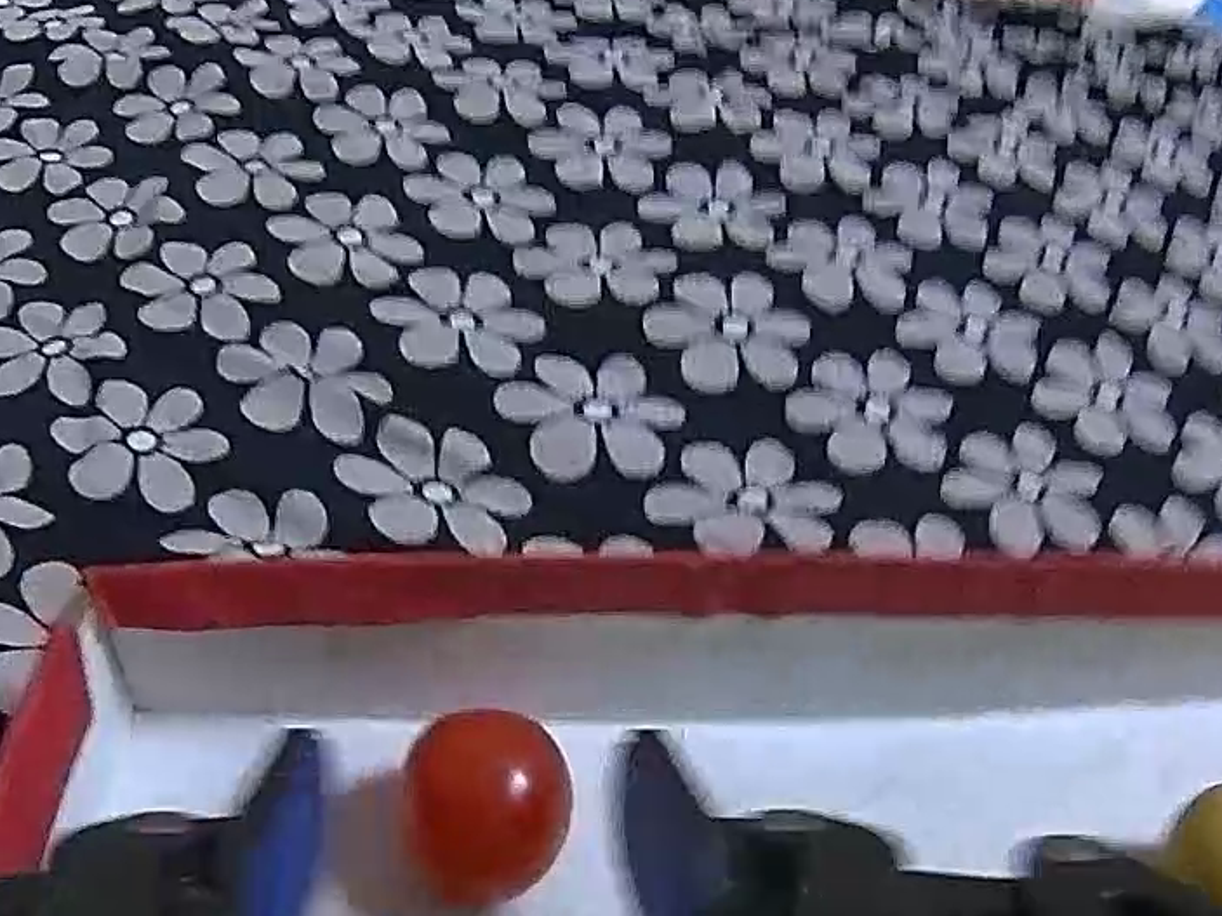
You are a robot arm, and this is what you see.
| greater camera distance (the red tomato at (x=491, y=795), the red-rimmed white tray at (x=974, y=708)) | The red-rimmed white tray. |
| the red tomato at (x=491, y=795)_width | 0.9 in. |
